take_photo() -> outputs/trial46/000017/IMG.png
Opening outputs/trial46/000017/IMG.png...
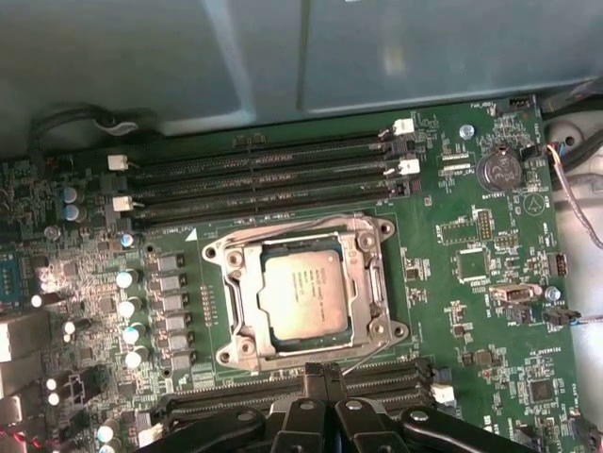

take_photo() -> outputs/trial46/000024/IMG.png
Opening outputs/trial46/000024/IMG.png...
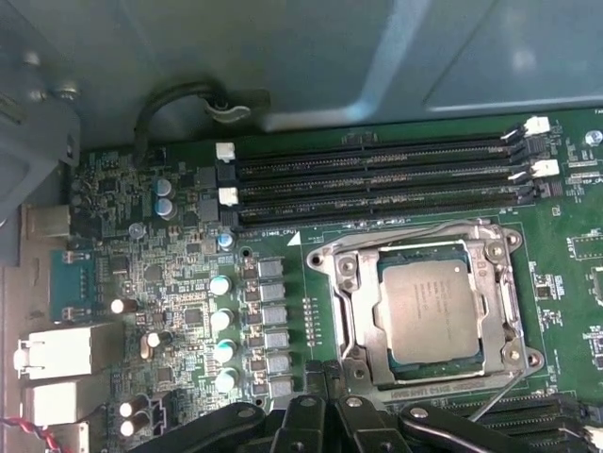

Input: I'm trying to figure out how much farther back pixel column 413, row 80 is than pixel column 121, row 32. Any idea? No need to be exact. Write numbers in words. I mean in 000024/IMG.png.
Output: four centimetres
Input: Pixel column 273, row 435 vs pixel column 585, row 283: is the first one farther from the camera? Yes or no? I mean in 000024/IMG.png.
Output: no
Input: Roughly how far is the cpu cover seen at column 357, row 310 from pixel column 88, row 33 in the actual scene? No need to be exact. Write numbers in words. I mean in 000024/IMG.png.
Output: fourteen centimetres
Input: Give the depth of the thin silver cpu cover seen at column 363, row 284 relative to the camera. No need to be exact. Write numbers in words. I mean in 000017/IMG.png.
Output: nineteen centimetres
